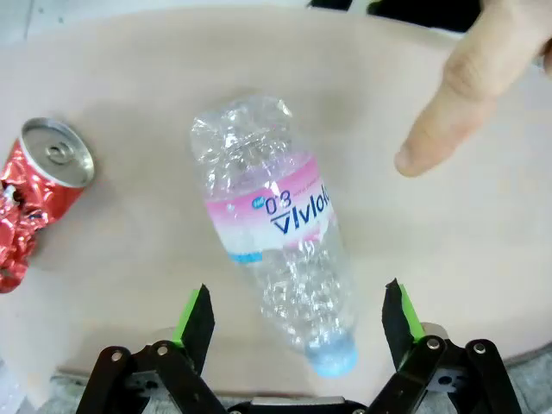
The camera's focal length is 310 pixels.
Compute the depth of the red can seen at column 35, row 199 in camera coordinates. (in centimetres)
12.7
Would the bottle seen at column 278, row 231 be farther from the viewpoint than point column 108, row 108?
No
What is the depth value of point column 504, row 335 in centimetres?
23.3
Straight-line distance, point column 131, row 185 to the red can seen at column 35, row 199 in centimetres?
6.0
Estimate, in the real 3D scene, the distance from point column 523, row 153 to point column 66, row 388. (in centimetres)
42.4
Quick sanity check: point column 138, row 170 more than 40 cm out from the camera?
No
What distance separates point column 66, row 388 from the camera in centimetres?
20.5
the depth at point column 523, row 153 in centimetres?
17.4
